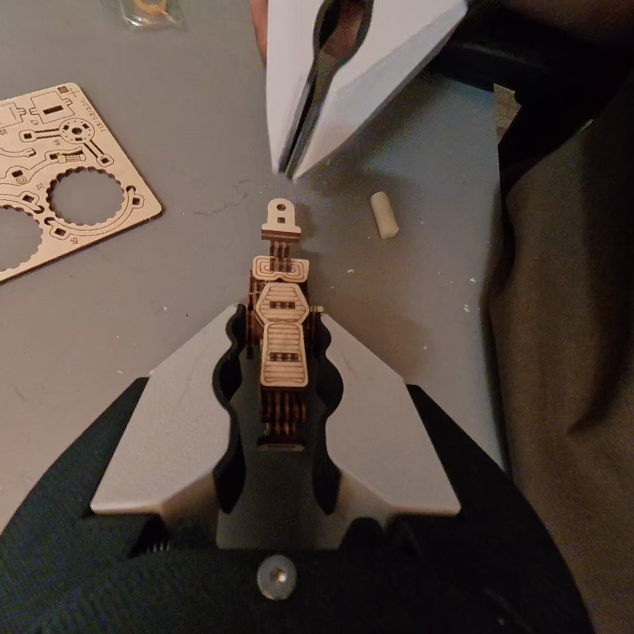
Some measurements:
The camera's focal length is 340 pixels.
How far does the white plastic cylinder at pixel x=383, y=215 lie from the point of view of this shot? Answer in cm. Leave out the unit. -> 19.8
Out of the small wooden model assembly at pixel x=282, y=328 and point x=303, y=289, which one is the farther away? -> point x=303, y=289
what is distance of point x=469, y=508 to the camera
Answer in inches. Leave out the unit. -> 2.5
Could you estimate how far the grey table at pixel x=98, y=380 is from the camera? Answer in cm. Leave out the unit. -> 13.1
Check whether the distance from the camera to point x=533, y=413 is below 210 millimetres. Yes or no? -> yes
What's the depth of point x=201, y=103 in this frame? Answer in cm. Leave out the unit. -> 20.1
